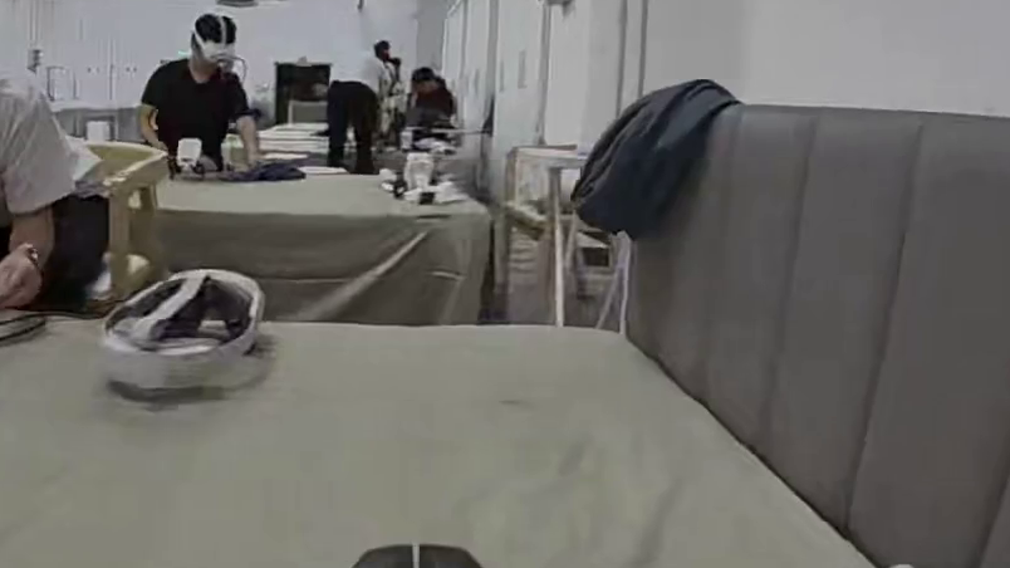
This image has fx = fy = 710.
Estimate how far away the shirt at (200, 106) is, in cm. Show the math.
Actual size ≈ 44.2 cm
Edge pixels: (157, 126), (243, 88)
Size in the image = √((243 − 157)² + (126 − 88)²) = 94 px
Distance from the camera = focal length × actual size ÷ size in the image = 710 × 44.2 ÷ 94 = 333.9 cm
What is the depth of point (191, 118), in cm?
314.9
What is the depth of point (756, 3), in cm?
304.9
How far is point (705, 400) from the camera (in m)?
0.833
